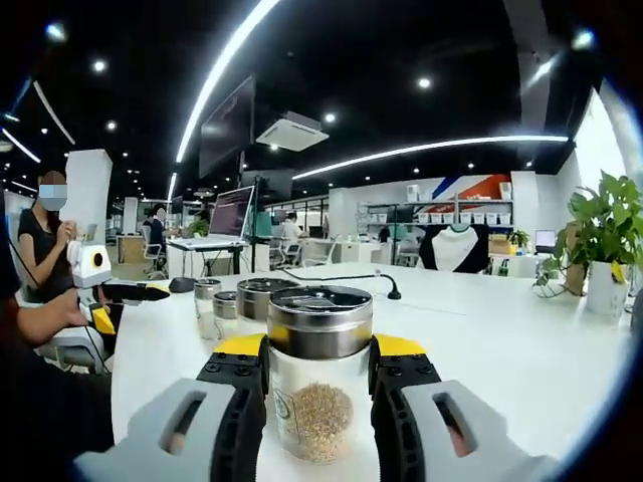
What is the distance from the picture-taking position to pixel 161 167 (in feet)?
14.320

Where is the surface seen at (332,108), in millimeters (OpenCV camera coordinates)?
(205, -2140, 2969)

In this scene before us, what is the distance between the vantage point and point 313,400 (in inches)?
3.22

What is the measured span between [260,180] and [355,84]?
190.6cm

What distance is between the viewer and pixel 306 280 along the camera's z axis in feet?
2.381

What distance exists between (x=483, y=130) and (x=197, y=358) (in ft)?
14.815

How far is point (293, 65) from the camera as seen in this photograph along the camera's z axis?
6.455 ft

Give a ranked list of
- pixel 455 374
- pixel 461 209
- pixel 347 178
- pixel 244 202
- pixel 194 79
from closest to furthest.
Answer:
pixel 455 374 < pixel 244 202 < pixel 194 79 < pixel 461 209 < pixel 347 178

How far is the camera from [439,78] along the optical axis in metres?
1.821

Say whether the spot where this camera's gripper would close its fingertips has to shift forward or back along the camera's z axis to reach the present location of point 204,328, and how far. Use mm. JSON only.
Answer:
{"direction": "forward", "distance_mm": 134}

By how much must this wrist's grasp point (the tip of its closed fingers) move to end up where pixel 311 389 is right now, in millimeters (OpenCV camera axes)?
(-15, 15, -45)

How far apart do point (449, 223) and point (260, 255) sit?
411.3cm

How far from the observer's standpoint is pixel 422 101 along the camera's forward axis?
243.8 centimetres

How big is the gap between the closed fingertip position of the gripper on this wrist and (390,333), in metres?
0.245

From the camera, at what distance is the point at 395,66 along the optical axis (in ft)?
6.021

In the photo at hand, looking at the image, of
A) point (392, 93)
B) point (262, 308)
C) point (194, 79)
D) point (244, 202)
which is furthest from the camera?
point (392, 93)

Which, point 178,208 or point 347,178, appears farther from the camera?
point 347,178

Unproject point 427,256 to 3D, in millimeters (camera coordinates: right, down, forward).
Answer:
(635, 94, 1131)

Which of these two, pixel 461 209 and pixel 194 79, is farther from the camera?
pixel 461 209

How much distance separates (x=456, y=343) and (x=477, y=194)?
510.8 centimetres

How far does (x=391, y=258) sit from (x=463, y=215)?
2.003m

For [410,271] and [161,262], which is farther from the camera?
[161,262]

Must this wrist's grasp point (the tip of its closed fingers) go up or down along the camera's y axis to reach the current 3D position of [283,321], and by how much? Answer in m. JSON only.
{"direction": "up", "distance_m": 0.020}

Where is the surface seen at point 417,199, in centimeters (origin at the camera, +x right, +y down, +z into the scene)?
(244.8, -103.2, 483.9)

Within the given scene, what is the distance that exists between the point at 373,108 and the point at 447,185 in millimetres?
2917

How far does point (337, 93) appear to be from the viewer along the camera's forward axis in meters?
2.568

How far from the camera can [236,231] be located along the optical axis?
838mm
